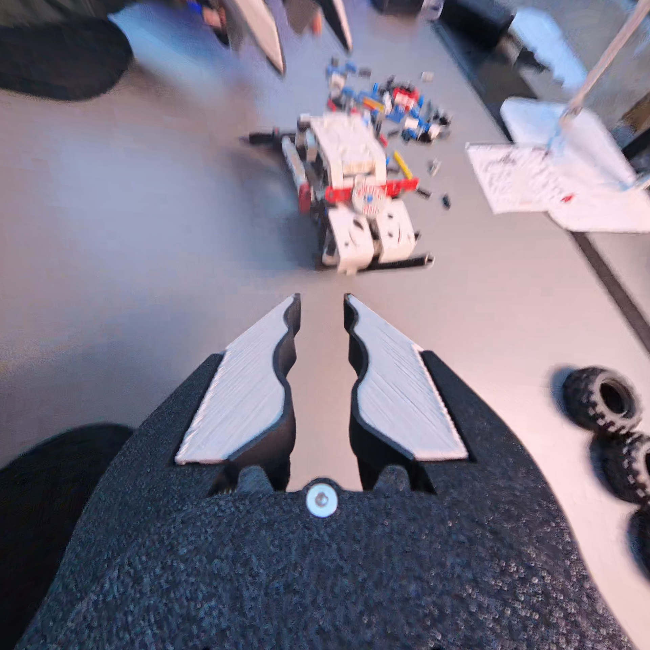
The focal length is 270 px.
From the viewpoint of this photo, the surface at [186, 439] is 6.6 cm away.
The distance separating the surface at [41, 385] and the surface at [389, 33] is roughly 60.5 cm.
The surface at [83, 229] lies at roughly 22.6 cm from the camera.
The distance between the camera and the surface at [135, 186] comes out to 24.8 cm.
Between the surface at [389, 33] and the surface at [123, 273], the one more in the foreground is the surface at [123, 273].
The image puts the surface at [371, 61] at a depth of 37.8 cm.
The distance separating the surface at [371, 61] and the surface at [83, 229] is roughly 41.9 cm.
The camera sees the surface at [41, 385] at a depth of 18.4 cm.
